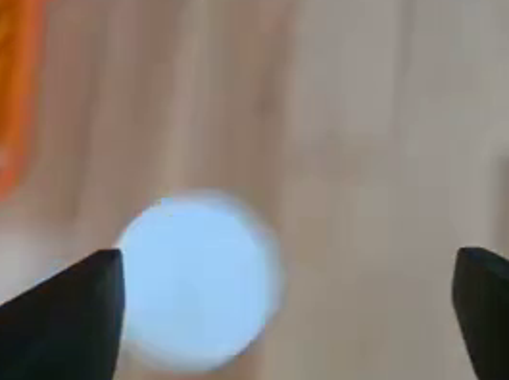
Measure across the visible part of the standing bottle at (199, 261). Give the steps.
Real size ≈ 4.6 cm
Endpoints: (195, 193), (206, 371)
Apparent size = √((206 - 195)² + (371 - 193)²) = 178 px
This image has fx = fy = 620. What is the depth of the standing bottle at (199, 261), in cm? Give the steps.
Distance = focal length × real size / apparent size = 620 × 4.6 / 178 = 16.0 cm
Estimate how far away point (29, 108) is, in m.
0.233
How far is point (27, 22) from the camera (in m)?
0.184
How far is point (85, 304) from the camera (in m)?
0.086
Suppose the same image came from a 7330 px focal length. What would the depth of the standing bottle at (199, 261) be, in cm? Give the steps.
Distance = focal length × real size / apparent size = 7330 × 4.6 / 178 = 189.4 cm
